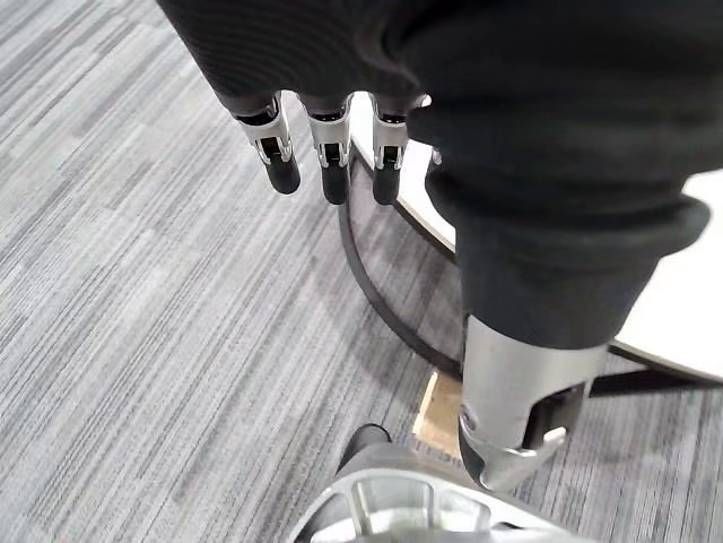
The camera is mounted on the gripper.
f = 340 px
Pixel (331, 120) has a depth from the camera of 0.140 metres.
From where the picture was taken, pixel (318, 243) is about 0.630 metres away.
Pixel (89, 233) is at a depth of 0.633 metres.
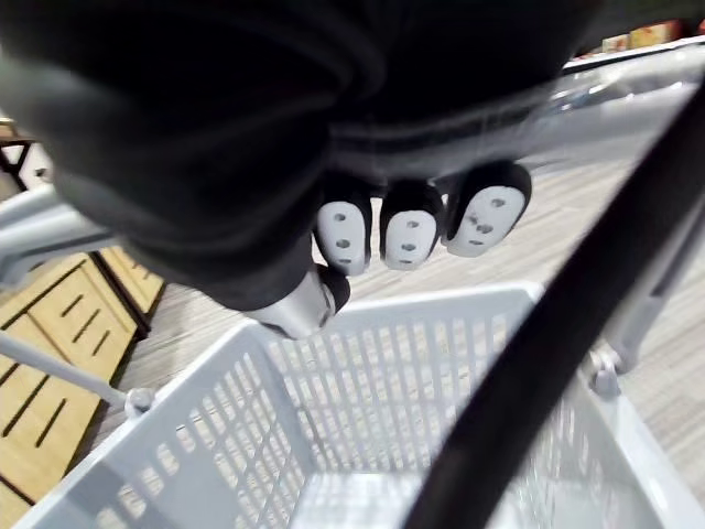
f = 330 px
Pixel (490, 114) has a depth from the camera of 0.064 metres.
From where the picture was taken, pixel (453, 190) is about 0.083 metres away.
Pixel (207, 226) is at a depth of 0.058 metres.
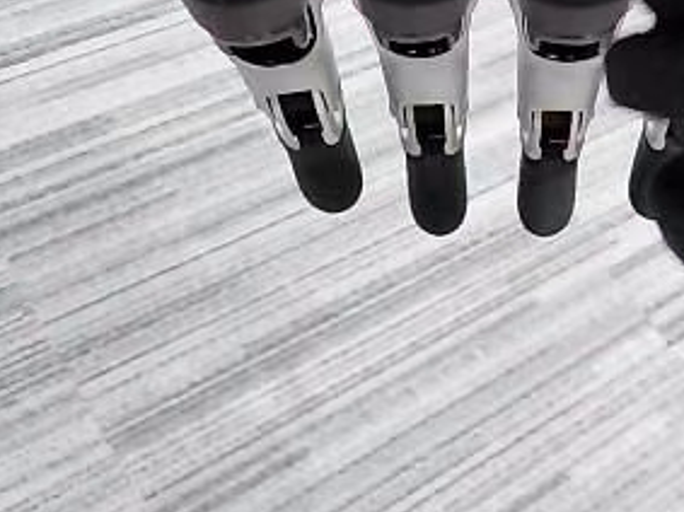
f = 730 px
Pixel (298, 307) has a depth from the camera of 0.629 metres.
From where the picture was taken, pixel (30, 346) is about 0.616 metres away.
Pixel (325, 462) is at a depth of 0.567 metres.
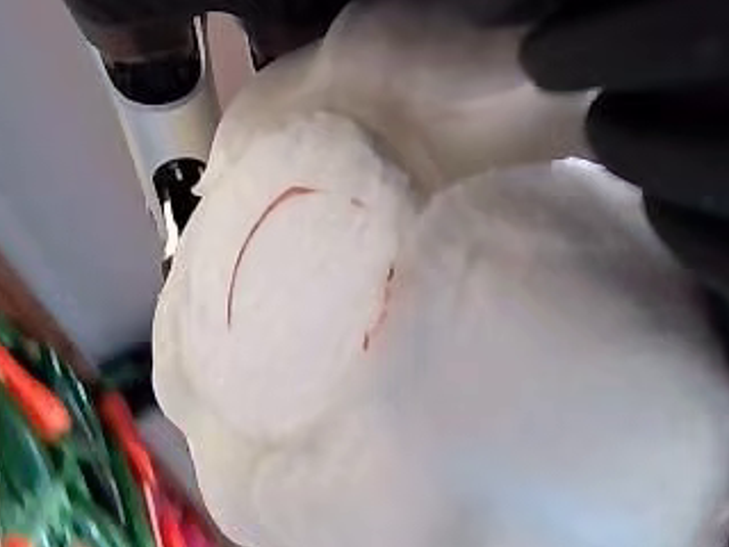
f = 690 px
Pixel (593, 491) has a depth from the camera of 0.081 metres.
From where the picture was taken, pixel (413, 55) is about 0.093 metres away.
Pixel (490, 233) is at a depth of 0.086 metres.
